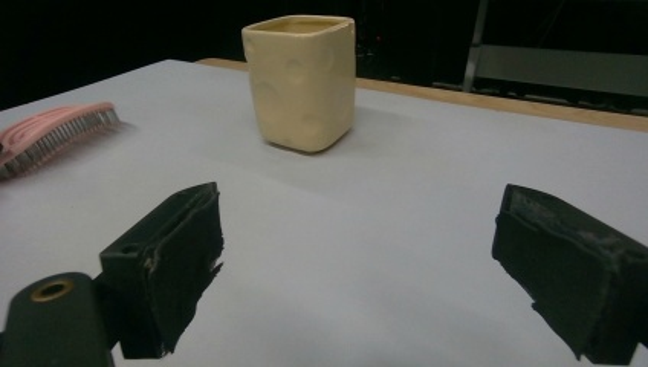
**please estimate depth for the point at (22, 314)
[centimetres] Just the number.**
5.3

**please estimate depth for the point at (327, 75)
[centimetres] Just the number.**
28.1

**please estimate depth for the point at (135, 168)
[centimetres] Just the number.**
32.0

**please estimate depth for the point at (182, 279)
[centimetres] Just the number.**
7.1

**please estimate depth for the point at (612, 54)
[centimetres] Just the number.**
126.8

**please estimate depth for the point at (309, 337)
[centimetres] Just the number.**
17.2

